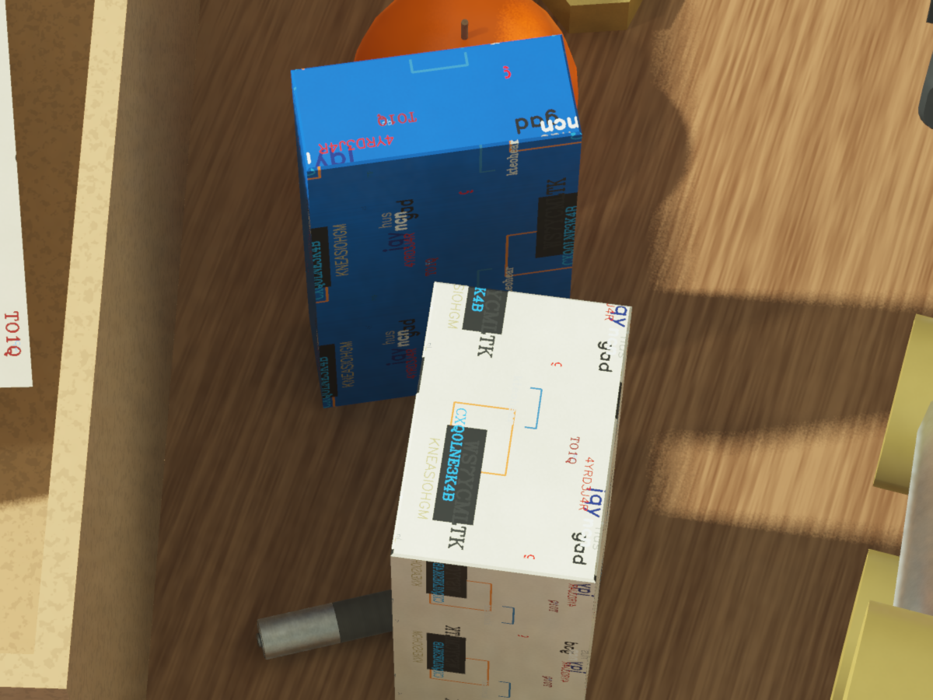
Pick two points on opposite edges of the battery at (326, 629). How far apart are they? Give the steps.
Physical size: about 1.4 cm
Endpoints: (321, 605), (330, 644)
Size in pixels = sqrt((330 - 321)^2 + (644 - 605)^2) = 40 px
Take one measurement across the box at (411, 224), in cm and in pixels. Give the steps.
Physical size: about 9.2 cm
Endpoints: (303, 239), (576, 203)
Size in pixels = sqrt((576 - 303)^2 + (239 - 203)^2) = 275 px
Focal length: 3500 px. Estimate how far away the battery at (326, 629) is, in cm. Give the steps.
Distance = focal length * physical size / size in pixels = 3500 * 1.4 / 40 = 122.5 cm
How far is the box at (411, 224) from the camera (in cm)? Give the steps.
Distance = focal length * physical size / size in pixels = 3500 * 9.2 / 275 = 117.1 cm
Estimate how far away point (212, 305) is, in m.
1.279
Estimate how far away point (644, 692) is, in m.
1.214
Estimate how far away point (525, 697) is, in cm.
115.6
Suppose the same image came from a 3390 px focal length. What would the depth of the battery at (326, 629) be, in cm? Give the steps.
Distance = focal length * physical size / size in pixels = 3390 * 1.4 / 40 = 118.7 cm
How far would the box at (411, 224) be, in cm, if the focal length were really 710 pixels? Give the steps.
Distance = focal length * physical size / size in pixels = 710 * 9.2 / 275 = 23.8 cm
